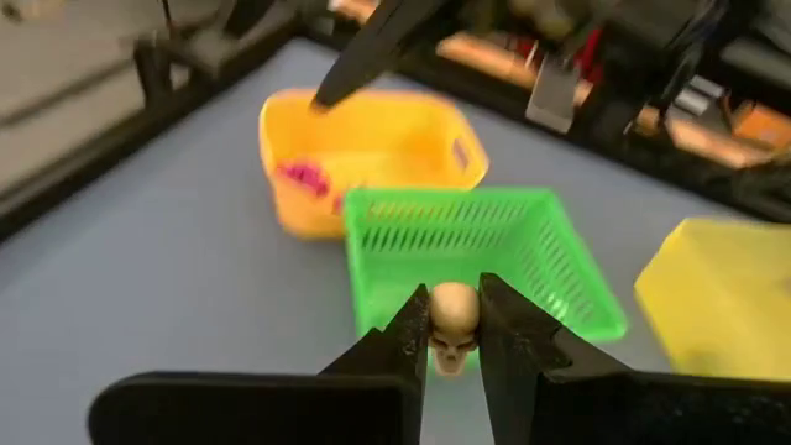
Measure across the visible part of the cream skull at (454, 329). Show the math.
Physical span ≈ 2.3 cm
Opposite edges: (454, 282), (454, 375)
Apparent span = 375 − 282 = 93 px
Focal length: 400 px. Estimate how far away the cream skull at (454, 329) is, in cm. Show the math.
Distance from the camera = focal length × physical span / apparent span = 400 × 2.3 / 93 = 9.9 cm
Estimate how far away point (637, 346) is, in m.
0.285
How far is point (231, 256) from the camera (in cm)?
26.4
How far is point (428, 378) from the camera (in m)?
0.238
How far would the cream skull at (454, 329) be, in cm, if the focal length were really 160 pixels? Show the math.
Distance from the camera = focal length × physical span / apparent span = 160 × 2.3 / 93 = 4.0 cm
